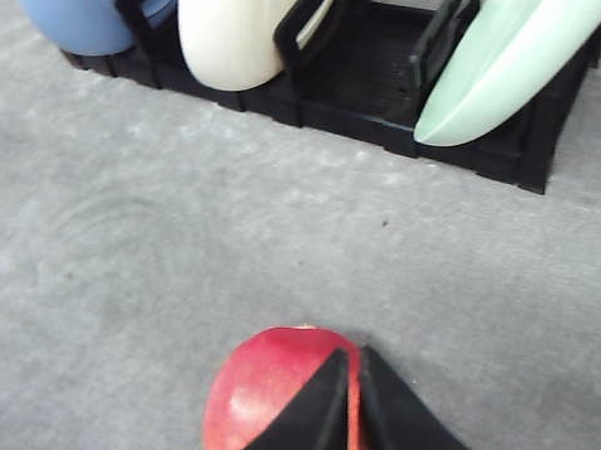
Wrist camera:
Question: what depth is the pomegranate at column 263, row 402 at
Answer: approx. 21.8 centimeters

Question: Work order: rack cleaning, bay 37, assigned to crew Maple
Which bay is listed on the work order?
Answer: Bay 37

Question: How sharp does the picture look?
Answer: It's a bit soft and grainy, with the dark gripper at the bottom looking blurry.

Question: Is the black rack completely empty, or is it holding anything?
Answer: It's holding some items

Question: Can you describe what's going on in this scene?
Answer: A rounded red object sits on a grey, speckled surface, partly hidden by a dark gripper at the bottom of the view. Along the top is a black slotted rack holding smooth blue, cream and pale green items.

